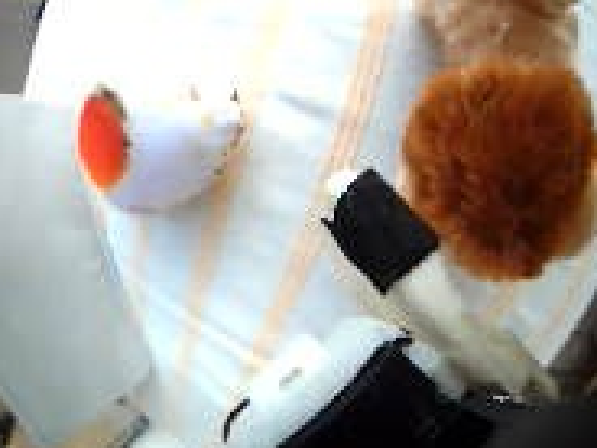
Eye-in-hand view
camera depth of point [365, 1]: 101 mm
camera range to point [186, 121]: 92 mm
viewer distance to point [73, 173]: 176 mm
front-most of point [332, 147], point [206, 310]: Point [332, 147]
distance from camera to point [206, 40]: 128 mm
